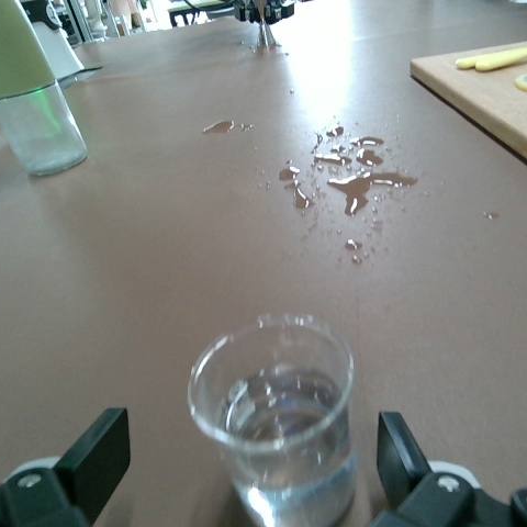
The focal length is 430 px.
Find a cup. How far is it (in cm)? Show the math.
Position in the image: (275, 423)
Endpoints: (195, 423), (350, 419)
Span in pixels = √((350 - 195)² + (423 - 419)²) = 155 px
Real span ≈ 6.3 cm
Distance = focal length × real span / span in pixels = 430 × 6.3 / 155 = 17.5 cm
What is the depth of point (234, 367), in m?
0.205
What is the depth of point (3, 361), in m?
0.232
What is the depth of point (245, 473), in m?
0.145
